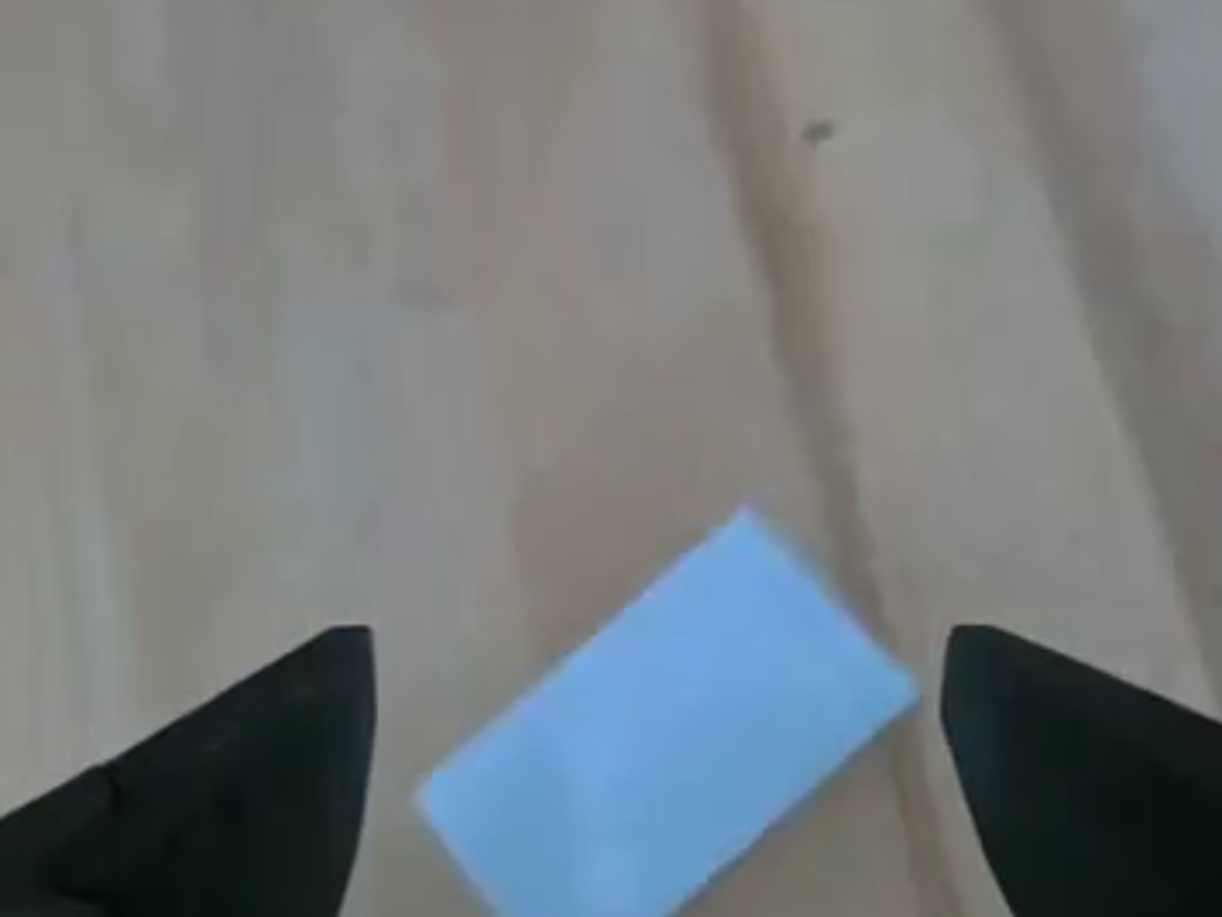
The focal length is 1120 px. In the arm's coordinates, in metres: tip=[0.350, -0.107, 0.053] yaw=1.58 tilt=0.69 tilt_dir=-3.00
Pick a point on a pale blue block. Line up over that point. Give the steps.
Pale blue block: at (667, 746)
Spot straight below the gripper: (660, 711)
Offset right in the image ≈ 0.001 m
Offset up in the image ≈ -0.004 m
Image right, in the arm's axes = (cos(yaw), sin(yaw)) = (cos(1.58), sin(1.58)) = (-0.009, 1.000)
Image up, in the arm's axes = (-sin(yaw), cos(yaw)) = (-1.000, -0.009)
Move = offset right × image right + offset up × image up = 0.001 × (-0.009, 1.000) + (-0.004) × (-1.000, -0.009) = (0.004, 0.001) m
Target = tip + move = (0.350, -0.107) + (0.004, 0.001) = (0.354, -0.106) m
Distance to move = √(0.004² + 0.001²) = 0.004 m
Lined up to begin with (within 0.02 m)? 0.004 < 0.02, so yes
